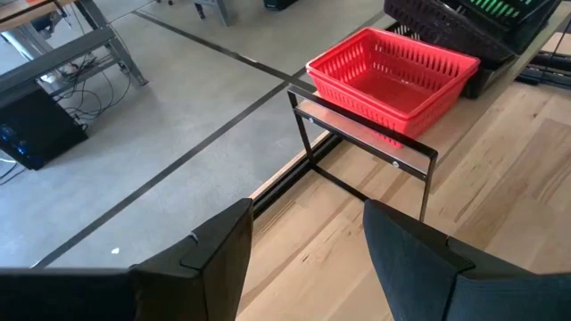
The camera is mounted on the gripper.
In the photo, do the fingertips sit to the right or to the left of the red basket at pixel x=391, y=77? left
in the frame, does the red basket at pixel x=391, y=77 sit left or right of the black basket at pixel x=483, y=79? left
